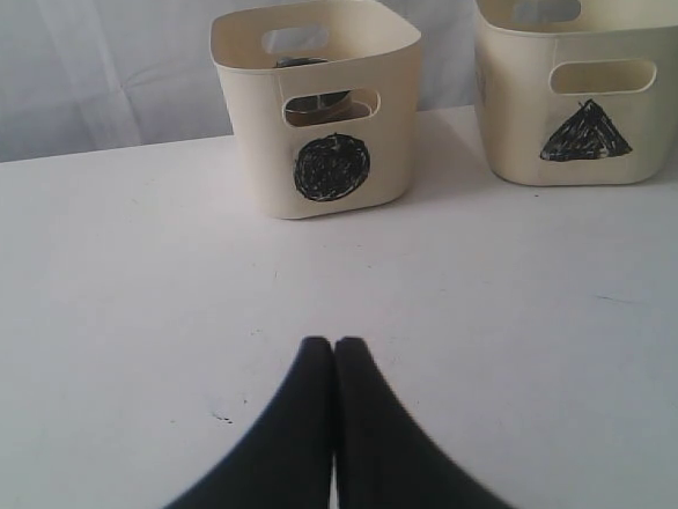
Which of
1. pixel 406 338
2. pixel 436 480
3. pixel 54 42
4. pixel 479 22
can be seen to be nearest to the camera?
pixel 436 480

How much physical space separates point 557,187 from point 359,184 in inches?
7.36

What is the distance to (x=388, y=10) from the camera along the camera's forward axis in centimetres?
57.4

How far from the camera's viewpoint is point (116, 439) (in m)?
0.334

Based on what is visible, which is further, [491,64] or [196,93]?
[196,93]

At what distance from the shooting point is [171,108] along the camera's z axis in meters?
0.751

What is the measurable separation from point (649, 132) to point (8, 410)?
1.695 feet

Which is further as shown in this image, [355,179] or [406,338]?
[355,179]

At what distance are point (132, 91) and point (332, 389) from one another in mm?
733

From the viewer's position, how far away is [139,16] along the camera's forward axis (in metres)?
0.686

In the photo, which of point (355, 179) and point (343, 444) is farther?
point (355, 179)

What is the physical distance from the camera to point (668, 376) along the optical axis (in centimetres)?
34.4

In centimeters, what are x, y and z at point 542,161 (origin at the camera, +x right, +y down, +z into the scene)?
(18.0, -8.3, 50.9)

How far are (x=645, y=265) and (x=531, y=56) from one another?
0.593 ft

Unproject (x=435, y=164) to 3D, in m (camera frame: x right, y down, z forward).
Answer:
(0.102, -0.094, 0.597)

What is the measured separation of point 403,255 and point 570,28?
0.368 meters

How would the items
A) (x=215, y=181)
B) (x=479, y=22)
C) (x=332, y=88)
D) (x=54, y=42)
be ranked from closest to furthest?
(x=332, y=88) → (x=479, y=22) → (x=215, y=181) → (x=54, y=42)

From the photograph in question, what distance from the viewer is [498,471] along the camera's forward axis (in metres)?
0.300

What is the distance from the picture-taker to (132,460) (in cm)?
32.1

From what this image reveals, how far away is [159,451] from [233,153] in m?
0.408

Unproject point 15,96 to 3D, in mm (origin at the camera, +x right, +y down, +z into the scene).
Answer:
(-418, -204, 725)

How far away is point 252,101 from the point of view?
44.3 cm

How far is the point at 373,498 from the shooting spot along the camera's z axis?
0.066m
